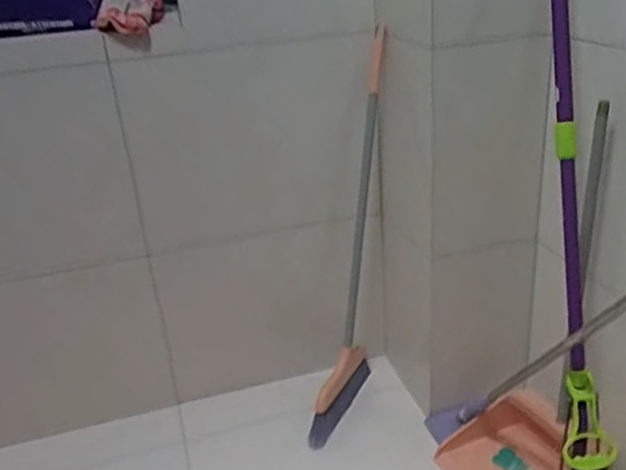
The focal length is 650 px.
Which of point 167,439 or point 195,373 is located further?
point 195,373

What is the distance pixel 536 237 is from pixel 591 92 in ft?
1.10

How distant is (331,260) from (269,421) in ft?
1.60

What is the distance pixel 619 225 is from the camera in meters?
1.23

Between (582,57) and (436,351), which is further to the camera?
(436,351)

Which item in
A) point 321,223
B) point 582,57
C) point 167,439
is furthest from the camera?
point 321,223

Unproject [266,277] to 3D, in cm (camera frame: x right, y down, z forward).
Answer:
(-12.8, 11.6, 177.7)

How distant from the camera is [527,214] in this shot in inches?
54.83

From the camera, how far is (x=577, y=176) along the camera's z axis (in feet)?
3.73

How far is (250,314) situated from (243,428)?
14.90 inches

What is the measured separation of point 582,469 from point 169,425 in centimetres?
93.6

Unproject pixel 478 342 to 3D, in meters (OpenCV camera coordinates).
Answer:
(0.370, 0.240, 1.453)

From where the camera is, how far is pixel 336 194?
1763 millimetres

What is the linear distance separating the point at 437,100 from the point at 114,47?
0.78 meters

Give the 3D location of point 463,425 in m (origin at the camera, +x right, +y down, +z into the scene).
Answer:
(0.323, 0.408, 1.395)

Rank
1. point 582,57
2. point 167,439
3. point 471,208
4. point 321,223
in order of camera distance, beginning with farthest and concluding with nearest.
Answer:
point 321,223
point 167,439
point 471,208
point 582,57

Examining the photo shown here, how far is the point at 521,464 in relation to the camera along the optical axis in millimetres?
1326

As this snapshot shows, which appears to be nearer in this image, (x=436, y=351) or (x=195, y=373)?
(x=436, y=351)

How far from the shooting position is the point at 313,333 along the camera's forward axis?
1848 millimetres

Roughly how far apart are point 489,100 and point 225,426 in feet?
3.09

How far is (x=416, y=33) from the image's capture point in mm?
1277

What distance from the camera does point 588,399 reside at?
3.480 feet

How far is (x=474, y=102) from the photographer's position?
133.3cm
